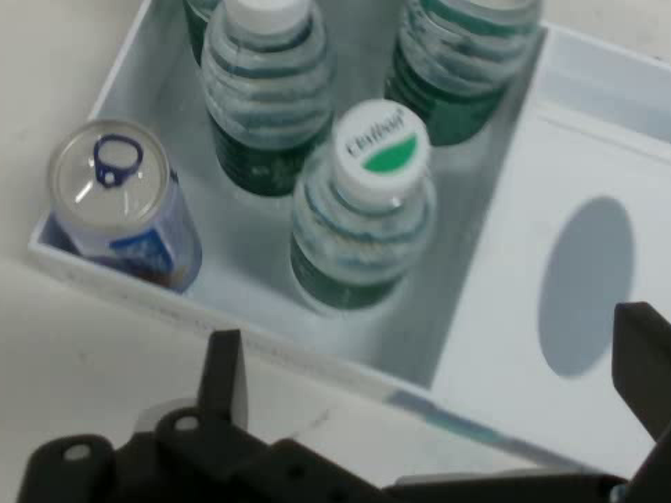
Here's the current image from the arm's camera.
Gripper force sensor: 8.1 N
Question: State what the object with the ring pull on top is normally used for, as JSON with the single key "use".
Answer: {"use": "holding a drink"}

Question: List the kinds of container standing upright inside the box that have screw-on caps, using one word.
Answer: Bottles

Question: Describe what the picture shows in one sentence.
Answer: A robot gripper is above a white box holding a drink can and several clear plastic bottles with green labels, on a pale surface.

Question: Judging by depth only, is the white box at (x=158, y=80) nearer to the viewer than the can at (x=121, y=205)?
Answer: No.

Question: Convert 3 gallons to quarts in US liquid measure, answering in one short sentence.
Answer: Three US gallons equal 12 quarts.

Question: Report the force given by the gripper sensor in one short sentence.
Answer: The gripper force sensor reads 8.1 N.

